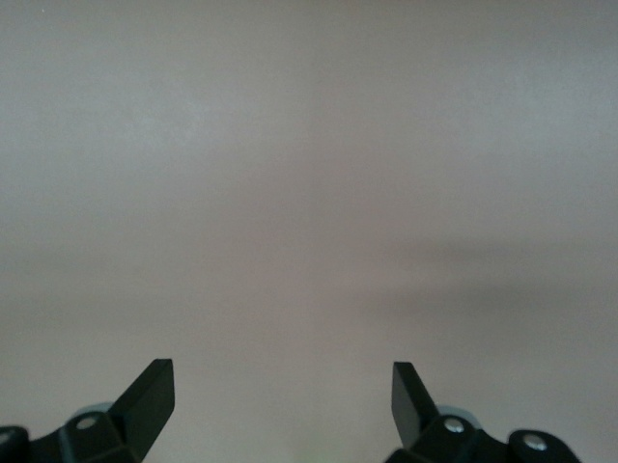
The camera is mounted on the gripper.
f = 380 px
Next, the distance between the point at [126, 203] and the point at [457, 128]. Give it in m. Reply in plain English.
0.505m or so.

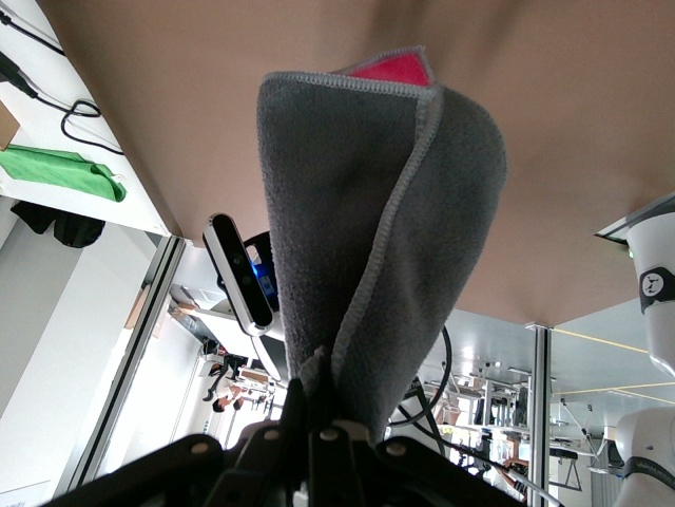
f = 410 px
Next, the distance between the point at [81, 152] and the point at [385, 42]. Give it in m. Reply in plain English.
0.727m or so.

